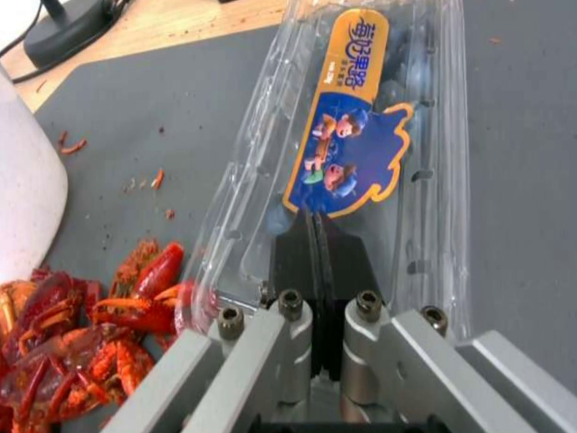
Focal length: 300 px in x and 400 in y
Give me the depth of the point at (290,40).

0.262 meters

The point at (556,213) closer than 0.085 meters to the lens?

no

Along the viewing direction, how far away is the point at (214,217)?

0.183 meters

